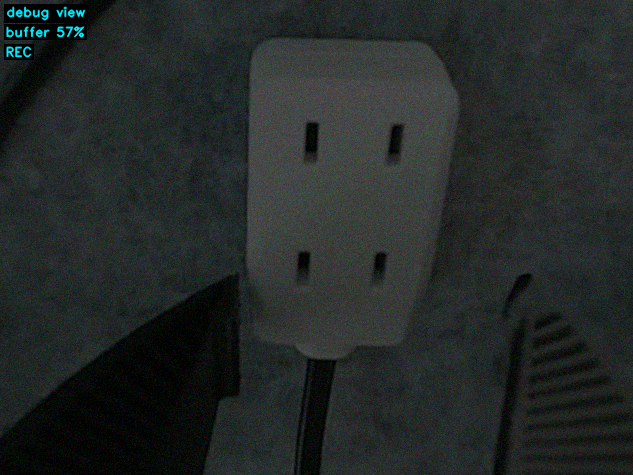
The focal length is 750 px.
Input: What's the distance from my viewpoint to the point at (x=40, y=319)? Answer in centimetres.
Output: 14.2 cm
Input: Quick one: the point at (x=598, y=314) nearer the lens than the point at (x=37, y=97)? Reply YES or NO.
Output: NO
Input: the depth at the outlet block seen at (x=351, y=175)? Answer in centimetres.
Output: 10.8 cm
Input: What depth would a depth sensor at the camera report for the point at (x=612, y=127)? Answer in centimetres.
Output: 12.5 cm
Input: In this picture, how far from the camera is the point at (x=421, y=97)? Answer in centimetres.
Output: 10.2 cm
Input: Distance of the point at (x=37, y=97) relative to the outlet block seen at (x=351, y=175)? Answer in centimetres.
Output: 5.2 cm
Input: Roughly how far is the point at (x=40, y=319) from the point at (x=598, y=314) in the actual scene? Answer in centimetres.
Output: 10.7 cm
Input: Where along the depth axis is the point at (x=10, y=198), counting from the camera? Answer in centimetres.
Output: 12.7 cm
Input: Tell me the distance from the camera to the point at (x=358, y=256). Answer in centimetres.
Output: 11.7 cm
